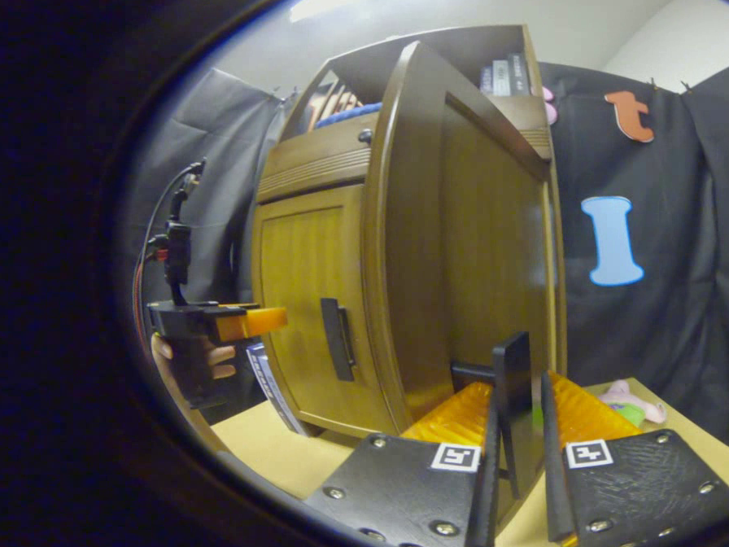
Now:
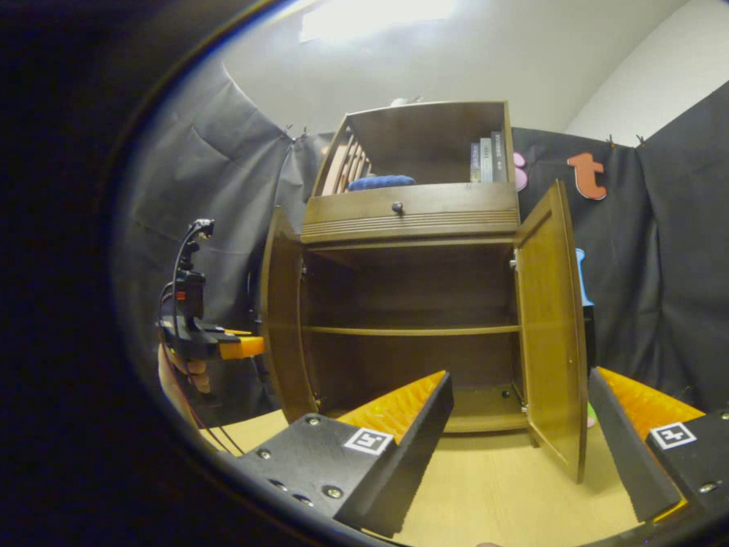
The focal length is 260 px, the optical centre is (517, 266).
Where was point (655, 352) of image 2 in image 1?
[703, 332]
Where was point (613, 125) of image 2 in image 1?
[655, 70]
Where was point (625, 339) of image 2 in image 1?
[673, 312]
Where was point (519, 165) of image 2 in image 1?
[546, 98]
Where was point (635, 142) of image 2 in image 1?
[680, 89]
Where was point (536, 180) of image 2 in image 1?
[568, 113]
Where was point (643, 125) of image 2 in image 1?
[689, 72]
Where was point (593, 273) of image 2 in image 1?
[642, 228]
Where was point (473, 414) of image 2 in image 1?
hidden
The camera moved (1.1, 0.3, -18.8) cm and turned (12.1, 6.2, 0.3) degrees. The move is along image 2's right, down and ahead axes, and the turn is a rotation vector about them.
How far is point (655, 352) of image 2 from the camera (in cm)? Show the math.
In image 1: (703, 332)
Lens distortion: too large to triangulate
Estimated depth ≈ 92.4 cm
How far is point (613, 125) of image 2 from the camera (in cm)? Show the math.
In image 1: (655, 70)
Lens distortion: too large to triangulate
Estimated depth ≈ 166.3 cm
